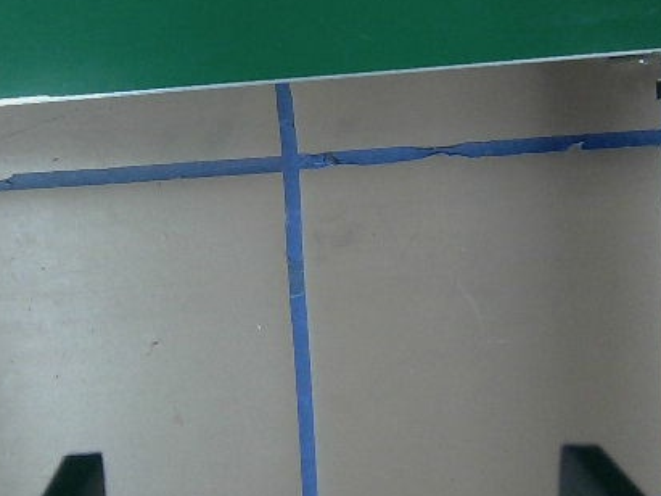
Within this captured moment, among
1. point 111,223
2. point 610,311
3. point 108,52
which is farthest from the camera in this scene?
point 610,311

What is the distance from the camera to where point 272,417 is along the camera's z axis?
0.491 metres

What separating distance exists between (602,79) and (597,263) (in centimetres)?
11.5

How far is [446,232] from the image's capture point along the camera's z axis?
0.477 m

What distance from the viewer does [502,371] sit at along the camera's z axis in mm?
495

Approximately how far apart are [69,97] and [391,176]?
0.656ft

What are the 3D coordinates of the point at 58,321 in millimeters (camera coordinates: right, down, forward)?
(-174, 47, 471)

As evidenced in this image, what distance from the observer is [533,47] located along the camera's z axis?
1.273 ft

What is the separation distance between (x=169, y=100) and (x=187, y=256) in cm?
9.9

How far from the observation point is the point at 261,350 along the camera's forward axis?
483 millimetres

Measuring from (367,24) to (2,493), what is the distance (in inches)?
14.90

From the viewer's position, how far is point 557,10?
0.386 metres

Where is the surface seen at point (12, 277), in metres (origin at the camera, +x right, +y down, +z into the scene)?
(-0.203, 0.019, 0.464)

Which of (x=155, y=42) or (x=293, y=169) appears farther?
(x=293, y=169)

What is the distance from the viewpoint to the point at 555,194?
47.7 cm

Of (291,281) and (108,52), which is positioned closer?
(108,52)

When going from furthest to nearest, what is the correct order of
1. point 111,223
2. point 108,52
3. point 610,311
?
1. point 610,311
2. point 111,223
3. point 108,52

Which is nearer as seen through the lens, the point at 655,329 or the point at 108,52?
the point at 108,52

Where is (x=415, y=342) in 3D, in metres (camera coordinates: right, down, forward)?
(0.054, 0.060, 0.488)

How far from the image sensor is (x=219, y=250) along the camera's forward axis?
0.470 meters

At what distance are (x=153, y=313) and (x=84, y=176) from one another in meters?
0.097

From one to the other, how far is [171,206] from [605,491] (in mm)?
367

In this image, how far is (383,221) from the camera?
47.3 centimetres
